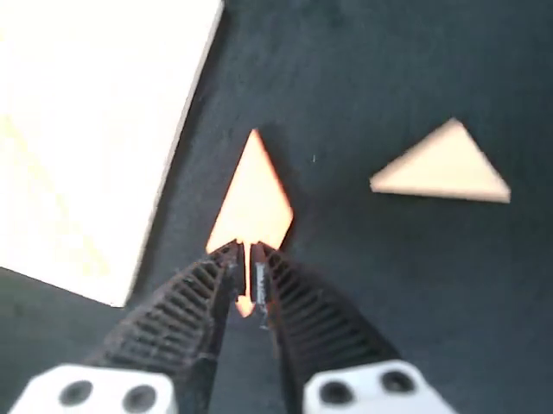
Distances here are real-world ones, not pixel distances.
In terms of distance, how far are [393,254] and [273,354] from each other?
69 millimetres

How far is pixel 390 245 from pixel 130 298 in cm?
10.9

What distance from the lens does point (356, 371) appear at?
7.8 centimetres

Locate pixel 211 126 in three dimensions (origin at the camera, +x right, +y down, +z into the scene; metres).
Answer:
(-0.021, -0.027, 0.139)

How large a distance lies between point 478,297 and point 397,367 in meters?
0.106

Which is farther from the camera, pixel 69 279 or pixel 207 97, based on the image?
pixel 69 279

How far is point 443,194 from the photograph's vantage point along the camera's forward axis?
0.148 metres

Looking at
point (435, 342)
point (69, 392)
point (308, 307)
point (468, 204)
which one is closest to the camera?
point (69, 392)

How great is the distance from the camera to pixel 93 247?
6.10 inches

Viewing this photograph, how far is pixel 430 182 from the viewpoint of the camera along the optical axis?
0.476 feet

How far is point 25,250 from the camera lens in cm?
15.5

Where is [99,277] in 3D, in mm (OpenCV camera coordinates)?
(-69, 31, 160)

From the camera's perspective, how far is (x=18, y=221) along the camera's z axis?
151 millimetres

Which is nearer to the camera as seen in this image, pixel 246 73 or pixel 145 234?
pixel 246 73

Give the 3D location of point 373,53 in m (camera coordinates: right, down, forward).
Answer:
(0.034, -0.049, 0.132)

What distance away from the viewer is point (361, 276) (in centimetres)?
16.1

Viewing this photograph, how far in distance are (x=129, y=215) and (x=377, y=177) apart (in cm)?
9.5

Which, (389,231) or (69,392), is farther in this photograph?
(389,231)

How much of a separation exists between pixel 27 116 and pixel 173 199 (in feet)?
0.187

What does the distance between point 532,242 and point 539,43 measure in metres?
0.075

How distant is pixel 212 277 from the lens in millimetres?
110

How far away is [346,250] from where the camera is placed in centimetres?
15.7

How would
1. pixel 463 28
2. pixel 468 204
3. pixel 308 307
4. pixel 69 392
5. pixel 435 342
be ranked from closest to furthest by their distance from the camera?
pixel 69 392
pixel 308 307
pixel 463 28
pixel 468 204
pixel 435 342
